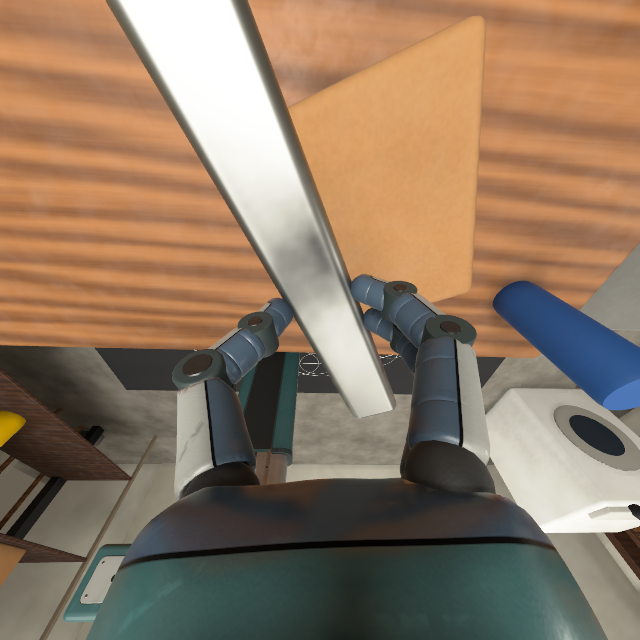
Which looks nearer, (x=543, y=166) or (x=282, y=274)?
(x=282, y=274)

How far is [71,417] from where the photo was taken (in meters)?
2.204

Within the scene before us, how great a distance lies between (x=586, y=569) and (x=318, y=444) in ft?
9.740

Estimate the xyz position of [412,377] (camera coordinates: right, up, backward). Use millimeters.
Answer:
(777, -483, -1896)

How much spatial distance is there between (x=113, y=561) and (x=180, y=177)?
63.2 centimetres

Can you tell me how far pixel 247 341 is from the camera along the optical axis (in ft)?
0.296

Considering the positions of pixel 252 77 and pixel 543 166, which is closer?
pixel 252 77

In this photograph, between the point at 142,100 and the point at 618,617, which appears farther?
the point at 618,617

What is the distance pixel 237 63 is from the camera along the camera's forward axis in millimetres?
64

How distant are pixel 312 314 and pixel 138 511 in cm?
370.0

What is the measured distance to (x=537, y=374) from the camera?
6.306ft

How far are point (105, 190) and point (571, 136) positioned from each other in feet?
2.493

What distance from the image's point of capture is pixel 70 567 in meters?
2.144

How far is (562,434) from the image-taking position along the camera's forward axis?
167.3cm

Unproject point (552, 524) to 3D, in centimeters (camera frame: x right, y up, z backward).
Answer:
(167.8, -147.6, -162.9)

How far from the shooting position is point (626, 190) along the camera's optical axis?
15.64 inches

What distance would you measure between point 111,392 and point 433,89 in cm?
275.2

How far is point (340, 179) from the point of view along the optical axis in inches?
8.93

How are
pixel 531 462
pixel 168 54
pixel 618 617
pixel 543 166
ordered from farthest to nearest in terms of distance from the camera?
pixel 618 617 → pixel 531 462 → pixel 543 166 → pixel 168 54

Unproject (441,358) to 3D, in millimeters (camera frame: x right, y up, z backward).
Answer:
(33, -11, -62)

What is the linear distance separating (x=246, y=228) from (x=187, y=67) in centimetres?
4.4

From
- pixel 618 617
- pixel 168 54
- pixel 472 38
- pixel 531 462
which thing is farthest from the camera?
pixel 618 617

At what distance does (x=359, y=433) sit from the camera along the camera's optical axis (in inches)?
97.88
